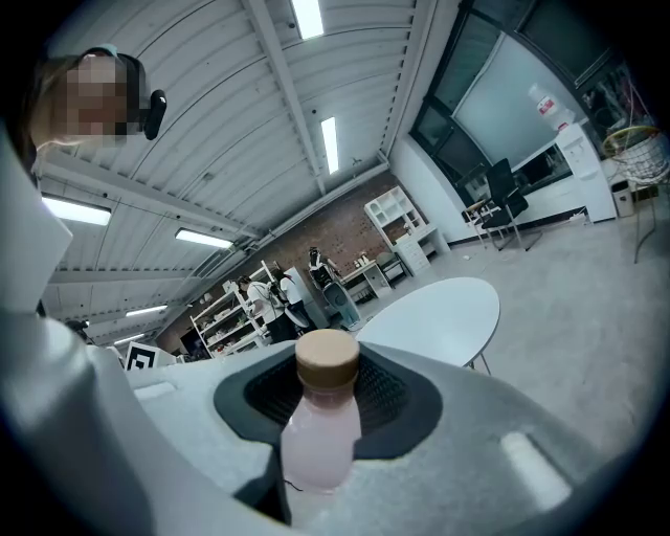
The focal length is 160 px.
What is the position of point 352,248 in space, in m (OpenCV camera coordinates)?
(0.479, -0.387, 3.760)

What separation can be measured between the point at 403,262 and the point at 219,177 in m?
3.614

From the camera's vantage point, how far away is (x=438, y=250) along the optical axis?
3318 millimetres

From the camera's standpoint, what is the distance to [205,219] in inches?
82.06

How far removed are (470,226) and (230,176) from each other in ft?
13.578

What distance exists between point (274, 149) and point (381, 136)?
2.397 m

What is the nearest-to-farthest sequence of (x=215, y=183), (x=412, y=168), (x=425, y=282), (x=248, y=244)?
1. (x=215, y=183)
2. (x=425, y=282)
3. (x=412, y=168)
4. (x=248, y=244)

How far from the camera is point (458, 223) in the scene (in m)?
2.657

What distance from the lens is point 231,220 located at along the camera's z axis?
9.005 feet

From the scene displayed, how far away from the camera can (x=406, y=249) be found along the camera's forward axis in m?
3.018

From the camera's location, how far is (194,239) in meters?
1.983

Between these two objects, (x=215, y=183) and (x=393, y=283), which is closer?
(x=215, y=183)

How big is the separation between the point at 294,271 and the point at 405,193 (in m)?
3.309

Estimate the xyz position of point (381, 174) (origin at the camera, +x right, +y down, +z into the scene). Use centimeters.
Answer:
(129.4, -237.7, 373.1)

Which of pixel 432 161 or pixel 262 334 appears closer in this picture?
pixel 262 334

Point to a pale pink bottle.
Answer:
[316, 429]

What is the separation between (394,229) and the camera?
11.845 feet

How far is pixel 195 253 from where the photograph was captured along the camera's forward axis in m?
2.837
